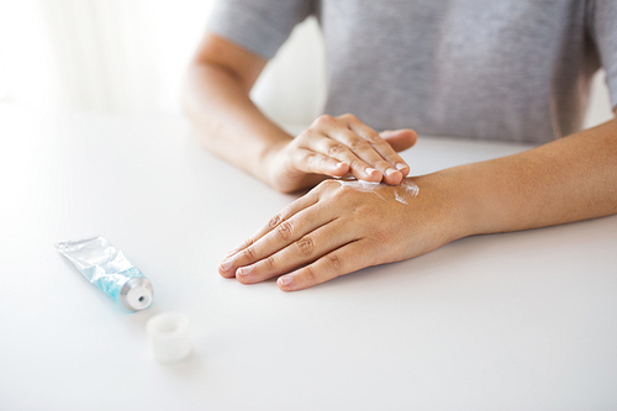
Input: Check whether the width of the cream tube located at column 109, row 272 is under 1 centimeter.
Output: No
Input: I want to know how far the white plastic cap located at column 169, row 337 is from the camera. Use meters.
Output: 0.405 meters
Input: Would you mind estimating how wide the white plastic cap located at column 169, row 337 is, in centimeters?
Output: 2.5 centimeters
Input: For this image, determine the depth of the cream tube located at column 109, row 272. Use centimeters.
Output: 47.1 centimeters
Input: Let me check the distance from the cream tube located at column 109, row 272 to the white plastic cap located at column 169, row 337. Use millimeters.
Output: 92 millimeters
